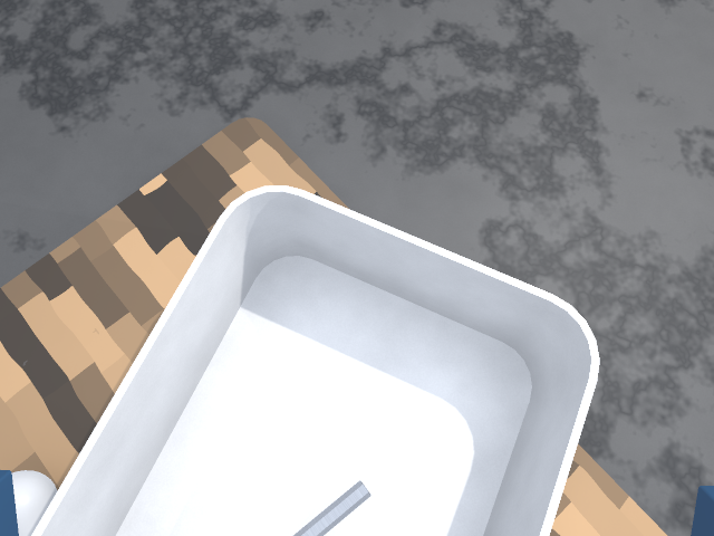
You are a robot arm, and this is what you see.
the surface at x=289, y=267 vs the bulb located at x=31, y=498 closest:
The bulb located at x=31, y=498.
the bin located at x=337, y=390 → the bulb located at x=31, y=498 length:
14.0 centimetres.
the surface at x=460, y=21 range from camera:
36.4 centimetres.
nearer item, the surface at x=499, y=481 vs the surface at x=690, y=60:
The surface at x=499, y=481.
